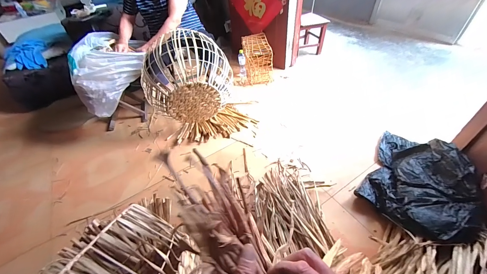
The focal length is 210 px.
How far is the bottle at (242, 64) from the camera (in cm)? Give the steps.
Endpoints: (240, 49), (243, 77)
Actual span ≈ 24.3 cm
Apparent span = sqrt((243 - 240)^2 + (77 - 49)^2) = 28 px
Distance = focal length * actual span / apparent span = 210 * 24.3 / 28 = 182.2 cm
